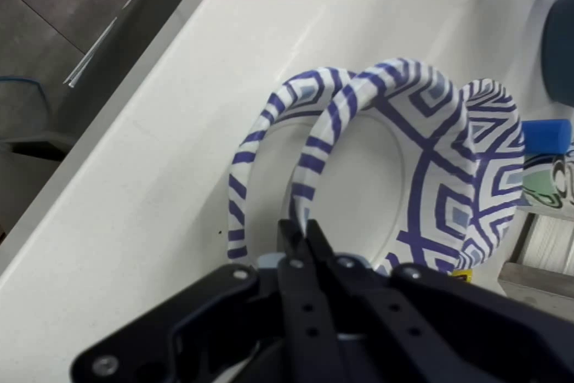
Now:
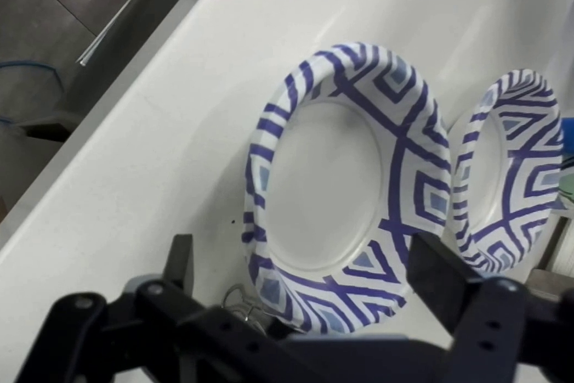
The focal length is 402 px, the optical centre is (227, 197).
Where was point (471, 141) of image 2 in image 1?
hidden
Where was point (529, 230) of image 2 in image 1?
[497, 226]
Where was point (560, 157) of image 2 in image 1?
[522, 158]
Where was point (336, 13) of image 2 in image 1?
[308, 35]
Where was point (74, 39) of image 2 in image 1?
[57, 53]
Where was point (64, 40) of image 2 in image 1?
[47, 54]
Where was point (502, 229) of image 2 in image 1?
[473, 226]
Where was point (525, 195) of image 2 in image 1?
[492, 194]
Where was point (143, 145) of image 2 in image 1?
[135, 165]
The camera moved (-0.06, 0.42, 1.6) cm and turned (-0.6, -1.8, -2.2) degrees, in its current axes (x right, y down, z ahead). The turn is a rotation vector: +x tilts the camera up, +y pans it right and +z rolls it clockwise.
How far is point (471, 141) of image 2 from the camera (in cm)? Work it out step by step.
Same point in image 1: hidden, so can't triangulate
Depth by eye ~ 25.6 cm
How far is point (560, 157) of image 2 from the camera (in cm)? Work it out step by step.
Same point in image 1: (522, 158)
Lens distortion: small
Without the rotation = (522, 158) rotated by (0.6, 1.8, 2.2) degrees = (544, 165)
Shift in x = 544 - 560 = -16 px
Pixels from centre = 544 - 227 = 317 px
Depth = (focal length * move right - pixels from centre * move ahead) / shift = (402 * (-0.06) - 317 * 1.6) / (-16) = (-24.12 - 507.2) / (-16) = -531.32 / (-16) = 33.2 cm
